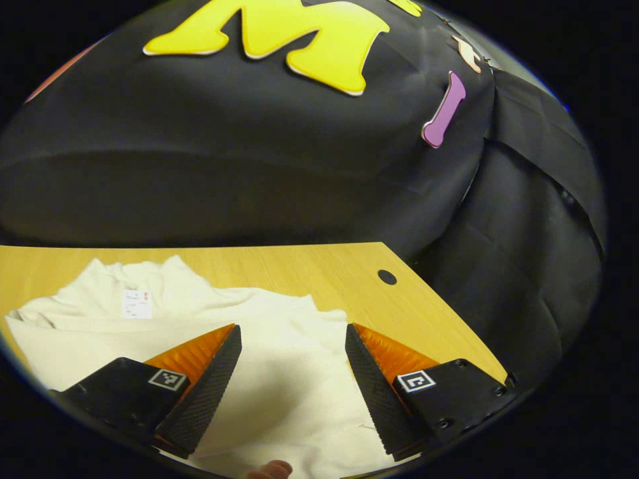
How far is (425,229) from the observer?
736 mm

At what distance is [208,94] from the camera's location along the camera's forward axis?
0.190 m

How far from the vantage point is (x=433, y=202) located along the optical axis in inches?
26.97

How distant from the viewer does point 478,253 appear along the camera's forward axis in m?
0.646

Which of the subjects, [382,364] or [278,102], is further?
[278,102]

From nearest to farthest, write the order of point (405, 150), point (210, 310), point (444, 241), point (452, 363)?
point (452, 363) < point (210, 310) < point (405, 150) < point (444, 241)

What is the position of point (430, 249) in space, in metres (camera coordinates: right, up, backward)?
(0.461, -0.043, -0.792)

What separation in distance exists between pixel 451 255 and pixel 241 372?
825 millimetres

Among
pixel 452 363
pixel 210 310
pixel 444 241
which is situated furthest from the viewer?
pixel 444 241

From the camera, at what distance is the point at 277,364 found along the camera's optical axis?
19.6 centimetres

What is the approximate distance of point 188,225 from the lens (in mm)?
305

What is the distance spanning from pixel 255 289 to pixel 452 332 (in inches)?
17.49

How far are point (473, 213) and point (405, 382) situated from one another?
0.861 meters

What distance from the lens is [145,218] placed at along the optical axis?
25.0cm

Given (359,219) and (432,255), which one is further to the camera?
(432,255)

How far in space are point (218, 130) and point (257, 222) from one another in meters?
0.204

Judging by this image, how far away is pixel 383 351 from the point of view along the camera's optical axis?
0.334ft

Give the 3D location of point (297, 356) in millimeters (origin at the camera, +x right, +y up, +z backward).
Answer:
(-22, -156, -215)

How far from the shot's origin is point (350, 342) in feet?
0.415

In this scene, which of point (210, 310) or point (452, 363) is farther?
point (210, 310)

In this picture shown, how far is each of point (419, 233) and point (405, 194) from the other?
0.208 metres

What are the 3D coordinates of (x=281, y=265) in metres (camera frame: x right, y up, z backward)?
(-0.069, -0.055, -0.384)

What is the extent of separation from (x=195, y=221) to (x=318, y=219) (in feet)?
0.852
